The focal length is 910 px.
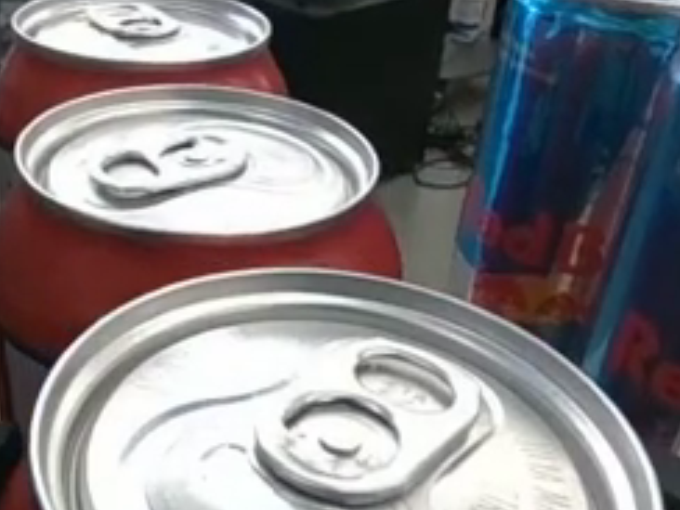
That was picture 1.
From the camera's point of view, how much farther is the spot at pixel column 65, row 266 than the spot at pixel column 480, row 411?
roughly 2.8 cm
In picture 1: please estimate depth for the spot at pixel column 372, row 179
roughly 13.5 cm
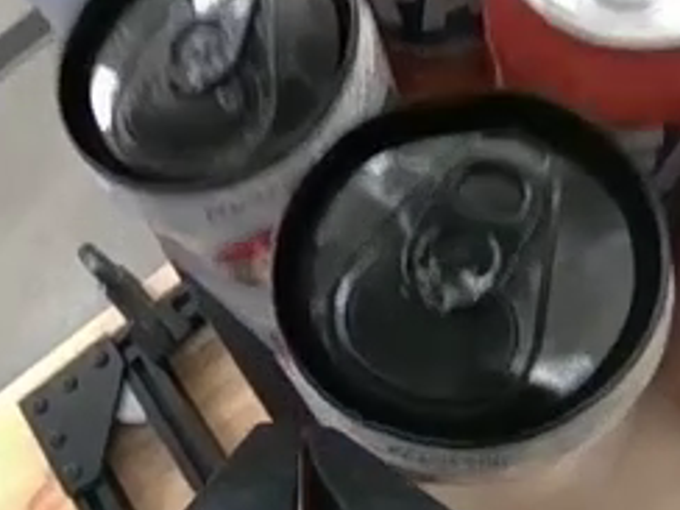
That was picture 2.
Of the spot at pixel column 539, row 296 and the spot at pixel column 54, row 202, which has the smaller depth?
the spot at pixel column 539, row 296
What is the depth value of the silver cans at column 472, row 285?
roughly 12.9 cm
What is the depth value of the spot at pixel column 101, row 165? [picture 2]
roughly 14.7 cm
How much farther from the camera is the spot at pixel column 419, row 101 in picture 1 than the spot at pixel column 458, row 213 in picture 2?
260.5 cm
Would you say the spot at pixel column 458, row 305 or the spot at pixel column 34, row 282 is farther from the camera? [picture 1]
the spot at pixel column 34, row 282
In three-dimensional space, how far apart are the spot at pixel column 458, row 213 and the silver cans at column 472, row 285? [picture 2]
roughly 1.1 cm
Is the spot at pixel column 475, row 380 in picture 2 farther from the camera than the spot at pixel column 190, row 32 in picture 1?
no
